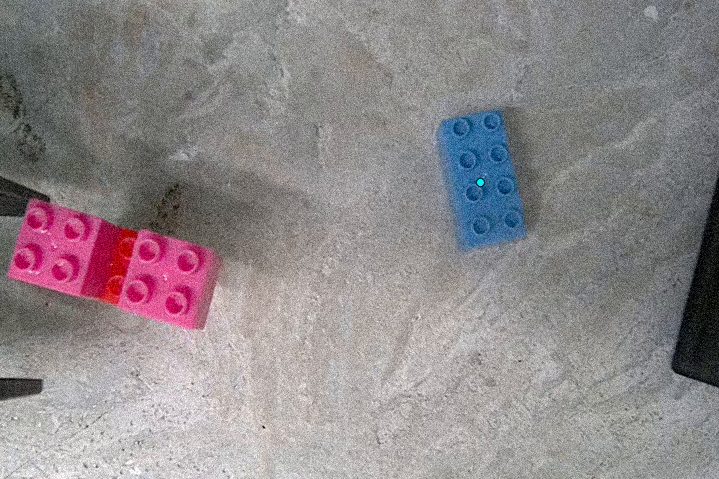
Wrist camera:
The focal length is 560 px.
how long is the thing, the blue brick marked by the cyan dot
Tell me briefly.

It measures roughly 6.3 centimetres.

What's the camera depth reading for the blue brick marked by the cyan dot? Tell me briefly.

Close to 28.1 centimetres.

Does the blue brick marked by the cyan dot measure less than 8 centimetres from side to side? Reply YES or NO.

YES.

